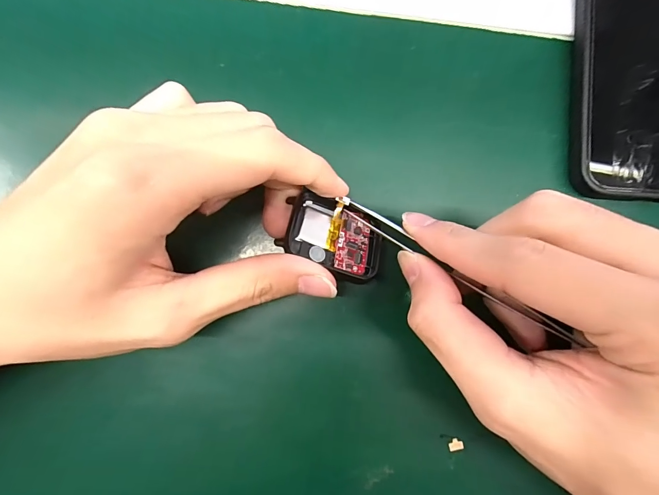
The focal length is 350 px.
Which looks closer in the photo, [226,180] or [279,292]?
[226,180]

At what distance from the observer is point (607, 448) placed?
10.6 centimetres

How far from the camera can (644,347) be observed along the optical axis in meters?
0.091

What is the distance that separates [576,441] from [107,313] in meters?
0.156

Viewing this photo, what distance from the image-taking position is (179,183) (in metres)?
0.106

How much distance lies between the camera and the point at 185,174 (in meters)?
0.107

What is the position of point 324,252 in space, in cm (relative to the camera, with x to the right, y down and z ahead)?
(-0.2, 0.2, 15.0)

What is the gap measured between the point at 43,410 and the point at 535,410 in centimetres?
21.1

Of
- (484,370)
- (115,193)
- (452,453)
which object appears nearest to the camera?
(115,193)

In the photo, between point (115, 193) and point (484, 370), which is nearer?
point (115, 193)

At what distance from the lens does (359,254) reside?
0.158m

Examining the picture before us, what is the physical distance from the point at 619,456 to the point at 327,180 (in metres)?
0.133

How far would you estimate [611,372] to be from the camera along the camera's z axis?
10.2cm

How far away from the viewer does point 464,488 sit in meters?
0.171

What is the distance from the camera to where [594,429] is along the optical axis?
0.106 m

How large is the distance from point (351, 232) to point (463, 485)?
0.135m

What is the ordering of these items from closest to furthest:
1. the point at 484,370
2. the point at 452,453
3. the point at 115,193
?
the point at 115,193, the point at 484,370, the point at 452,453

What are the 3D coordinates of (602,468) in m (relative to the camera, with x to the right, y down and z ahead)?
(0.084, 0.069, 0.109)

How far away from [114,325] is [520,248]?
0.451ft

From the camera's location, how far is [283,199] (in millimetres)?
159

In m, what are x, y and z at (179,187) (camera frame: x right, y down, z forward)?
(-0.046, -0.018, 0.106)

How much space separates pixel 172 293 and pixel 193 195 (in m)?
0.039

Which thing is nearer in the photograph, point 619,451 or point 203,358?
point 619,451
